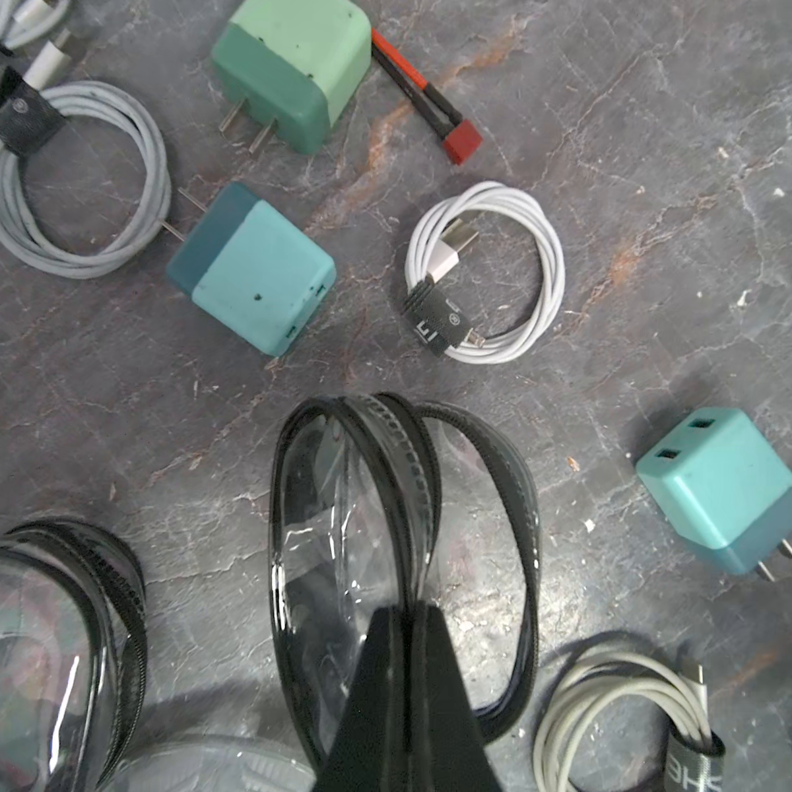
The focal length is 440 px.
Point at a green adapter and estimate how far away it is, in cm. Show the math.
Pixel: (293, 47)
Edge pixels: (219, 77), (363, 77)
Apparent size = 363 − 219 = 144 px
Real size ≈ 5.3 cm
Distance = focal length × real size / apparent size = 440 × 5.3 / 144 = 16.2 cm
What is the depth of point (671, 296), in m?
0.192
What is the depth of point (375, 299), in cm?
18.3
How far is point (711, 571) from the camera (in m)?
0.191
